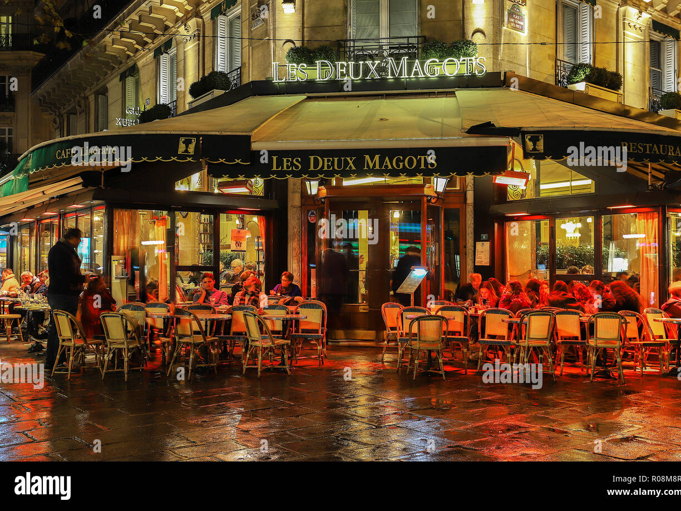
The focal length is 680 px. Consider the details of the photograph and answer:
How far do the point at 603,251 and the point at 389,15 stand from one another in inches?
237

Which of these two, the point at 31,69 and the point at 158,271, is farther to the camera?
the point at 31,69

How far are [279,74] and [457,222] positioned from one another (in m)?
4.55

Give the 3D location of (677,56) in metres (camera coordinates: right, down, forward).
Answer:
(7.78, -4.59, 15.61)

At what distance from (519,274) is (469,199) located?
1773mm

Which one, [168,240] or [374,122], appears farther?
[168,240]

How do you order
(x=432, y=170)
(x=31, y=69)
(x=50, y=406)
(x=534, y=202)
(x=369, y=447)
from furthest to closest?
(x=31, y=69), (x=534, y=202), (x=432, y=170), (x=50, y=406), (x=369, y=447)

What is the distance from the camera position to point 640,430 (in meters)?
6.10

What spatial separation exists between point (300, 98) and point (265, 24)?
7.52 ft

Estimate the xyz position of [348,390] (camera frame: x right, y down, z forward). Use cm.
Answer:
(9, 161, 813)

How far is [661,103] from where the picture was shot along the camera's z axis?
14.7 metres

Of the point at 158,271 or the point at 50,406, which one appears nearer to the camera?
the point at 50,406

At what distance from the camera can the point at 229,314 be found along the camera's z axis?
982 cm

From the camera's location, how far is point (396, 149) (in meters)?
9.09

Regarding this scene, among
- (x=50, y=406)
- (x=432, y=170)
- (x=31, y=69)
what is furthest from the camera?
(x=31, y=69)

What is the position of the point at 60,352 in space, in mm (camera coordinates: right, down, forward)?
(-3857, 1332, 9428)

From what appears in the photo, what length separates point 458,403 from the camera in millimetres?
7388

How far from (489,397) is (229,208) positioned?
7.99 m

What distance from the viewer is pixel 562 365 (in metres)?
9.29

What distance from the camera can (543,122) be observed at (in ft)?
29.8

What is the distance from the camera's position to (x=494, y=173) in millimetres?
8993

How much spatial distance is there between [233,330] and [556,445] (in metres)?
5.40

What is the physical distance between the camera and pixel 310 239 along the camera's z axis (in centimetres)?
1369
